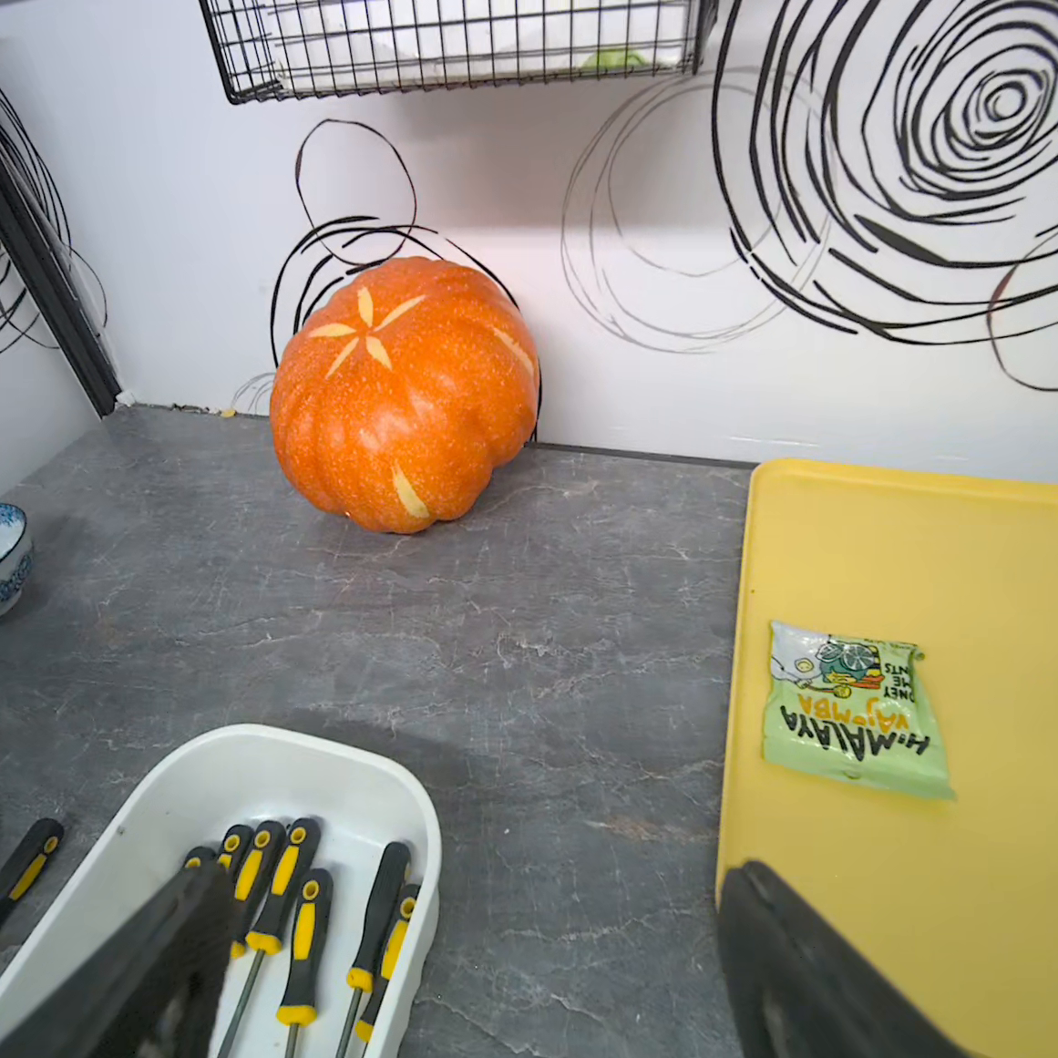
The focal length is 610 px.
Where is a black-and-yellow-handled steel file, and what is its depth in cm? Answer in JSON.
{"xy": [294, 1011], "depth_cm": 27.6}
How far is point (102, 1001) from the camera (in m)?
0.066
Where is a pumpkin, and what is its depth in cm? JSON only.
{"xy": [404, 407], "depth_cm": 43.5}
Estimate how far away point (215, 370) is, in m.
0.745
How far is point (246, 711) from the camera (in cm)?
41.6
